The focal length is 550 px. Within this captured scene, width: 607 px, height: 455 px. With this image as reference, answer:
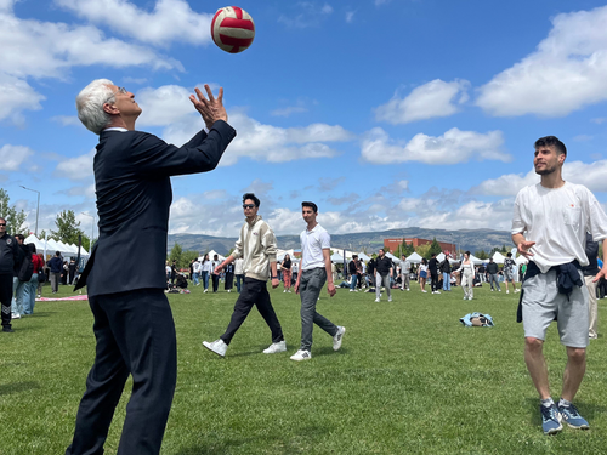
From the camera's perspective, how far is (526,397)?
16.8ft

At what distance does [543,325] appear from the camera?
13.9 ft

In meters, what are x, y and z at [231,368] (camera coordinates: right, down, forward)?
(-0.88, 1.71, 6.62)

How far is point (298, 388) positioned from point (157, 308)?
311cm

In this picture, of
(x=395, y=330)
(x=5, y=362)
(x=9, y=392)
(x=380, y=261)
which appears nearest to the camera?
(x=9, y=392)

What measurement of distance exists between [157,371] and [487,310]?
600 inches

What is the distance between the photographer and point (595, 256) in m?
7.47

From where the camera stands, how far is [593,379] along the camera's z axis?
235 inches

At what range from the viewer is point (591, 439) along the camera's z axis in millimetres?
3899

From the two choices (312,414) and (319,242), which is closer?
(312,414)

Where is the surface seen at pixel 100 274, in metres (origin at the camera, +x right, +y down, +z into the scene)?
(-1.01, 0.24, 2.69)

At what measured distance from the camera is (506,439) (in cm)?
388

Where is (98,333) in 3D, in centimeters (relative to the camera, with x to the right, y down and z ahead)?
(-111, 58, 295)

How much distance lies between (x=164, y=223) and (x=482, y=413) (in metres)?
3.23

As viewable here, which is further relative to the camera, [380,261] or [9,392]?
[380,261]

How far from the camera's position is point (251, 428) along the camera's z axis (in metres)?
4.09

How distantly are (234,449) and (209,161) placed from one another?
201cm

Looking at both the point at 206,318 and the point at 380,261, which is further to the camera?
the point at 380,261

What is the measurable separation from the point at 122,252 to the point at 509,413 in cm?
352

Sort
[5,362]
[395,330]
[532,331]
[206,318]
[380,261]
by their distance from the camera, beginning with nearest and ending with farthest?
[532,331]
[5,362]
[395,330]
[206,318]
[380,261]

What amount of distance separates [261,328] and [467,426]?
709 cm

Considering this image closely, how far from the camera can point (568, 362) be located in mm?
4373

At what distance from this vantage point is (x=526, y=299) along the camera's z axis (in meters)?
4.42
